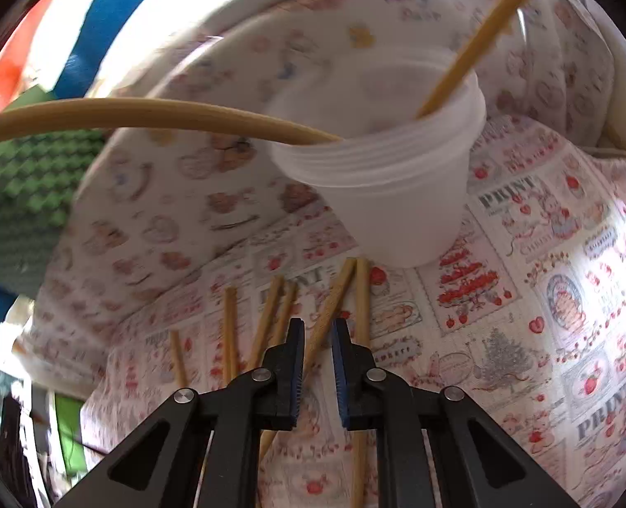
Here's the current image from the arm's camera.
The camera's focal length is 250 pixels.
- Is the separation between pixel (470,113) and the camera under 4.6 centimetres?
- No
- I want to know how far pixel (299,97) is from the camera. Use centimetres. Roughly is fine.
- It's 12 centimetres away.
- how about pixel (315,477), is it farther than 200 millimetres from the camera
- No
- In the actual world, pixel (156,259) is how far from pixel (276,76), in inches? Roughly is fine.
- I'd say 7 inches.
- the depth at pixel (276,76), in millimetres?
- It's about 118 millimetres away.
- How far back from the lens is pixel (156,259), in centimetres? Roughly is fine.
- It's roughly 21 centimetres from the lens.
